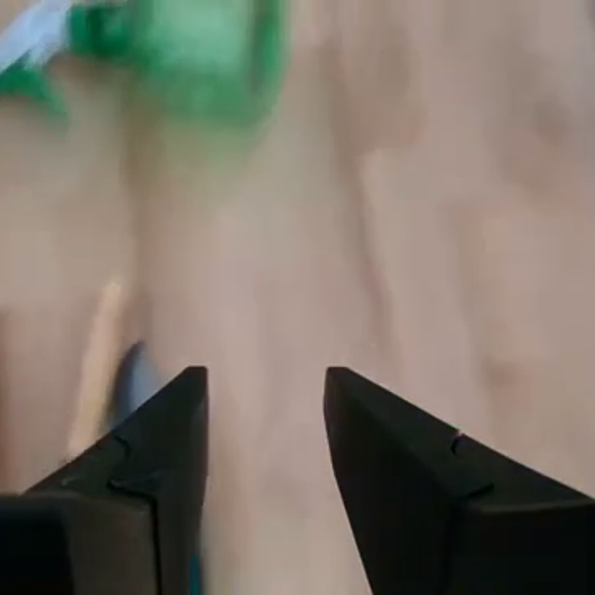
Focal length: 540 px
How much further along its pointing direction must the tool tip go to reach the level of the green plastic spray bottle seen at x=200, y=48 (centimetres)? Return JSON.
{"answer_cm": 19.5}

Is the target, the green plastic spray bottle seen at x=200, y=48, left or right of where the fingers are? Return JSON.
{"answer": "left"}

